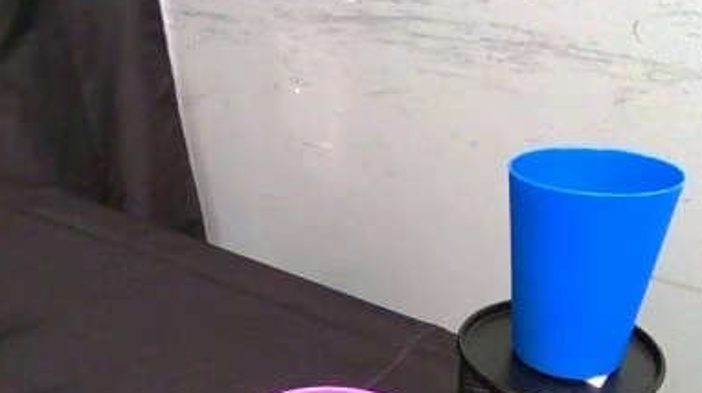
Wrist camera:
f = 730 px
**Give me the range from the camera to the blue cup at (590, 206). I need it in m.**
0.253 meters.

